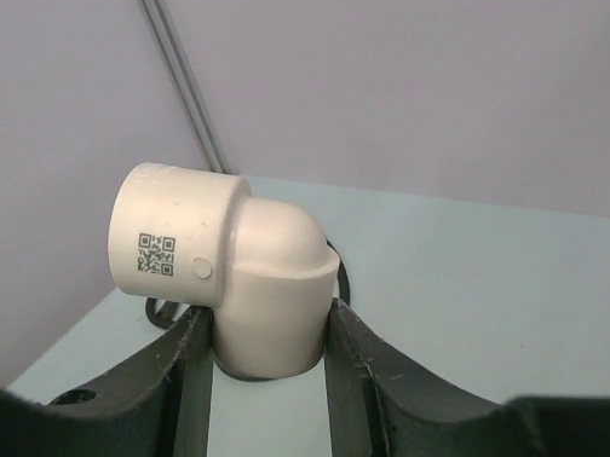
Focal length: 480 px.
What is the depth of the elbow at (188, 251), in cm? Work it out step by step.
Real size ≈ 6.2 cm
Endpoints: (112, 212), (324, 322)
Apparent size = √((324 − 112)² + (322 − 212)²) = 239 px
Depth = focal length × real size / apparent size = 480 × 6.2 / 239 = 12.5 cm
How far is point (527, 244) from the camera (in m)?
0.585
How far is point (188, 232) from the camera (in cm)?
11.5
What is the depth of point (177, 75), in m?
0.829
